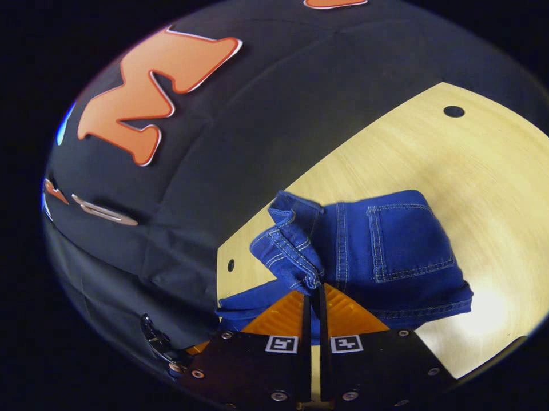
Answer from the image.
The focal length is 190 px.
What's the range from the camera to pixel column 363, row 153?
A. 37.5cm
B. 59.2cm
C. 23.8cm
A
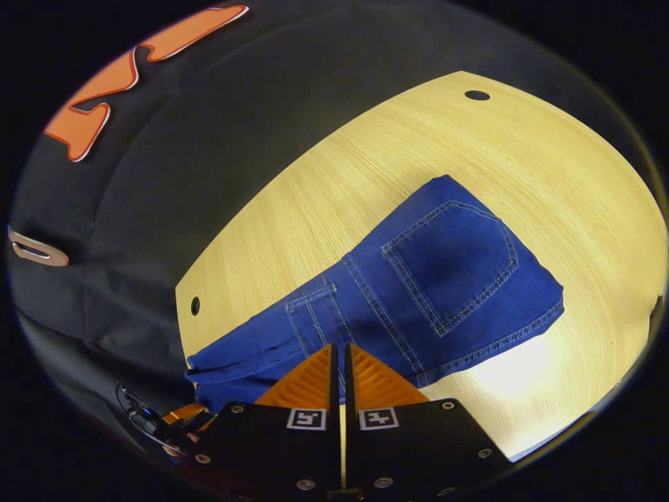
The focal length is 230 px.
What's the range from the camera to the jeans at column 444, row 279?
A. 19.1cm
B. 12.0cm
A
